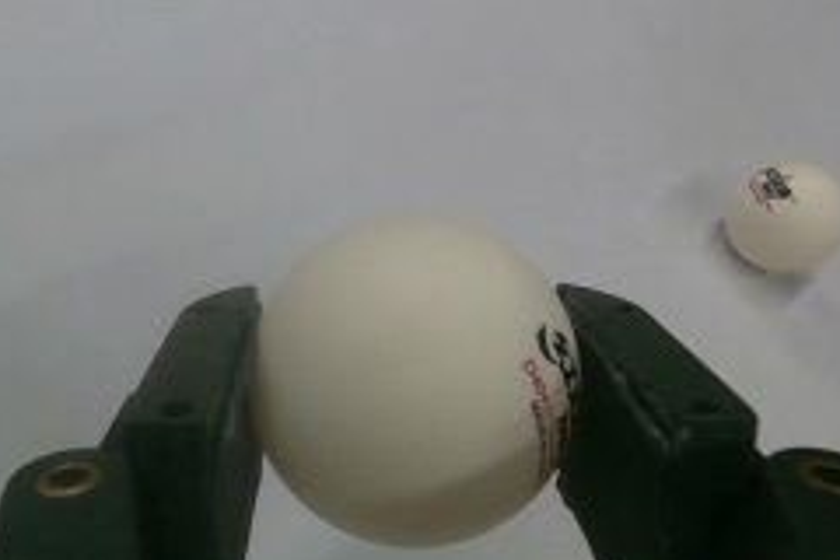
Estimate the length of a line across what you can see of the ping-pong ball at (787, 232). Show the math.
Physical span ~ 3.7 cm
Edge pixels: (787, 166), (787, 271)
Span in pixels = 271 - 166 = 105 px
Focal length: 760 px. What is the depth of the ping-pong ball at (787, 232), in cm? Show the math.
Depth = focal length * physical span / span in pixels = 760 * 3.7 / 105 = 26.8 cm
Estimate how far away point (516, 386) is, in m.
0.070
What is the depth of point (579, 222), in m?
0.278
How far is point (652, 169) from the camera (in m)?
0.305
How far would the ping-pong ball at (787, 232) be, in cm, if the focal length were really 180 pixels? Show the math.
Depth = focal length * physical span / span in pixels = 180 * 3.7 / 105 = 6.3 cm
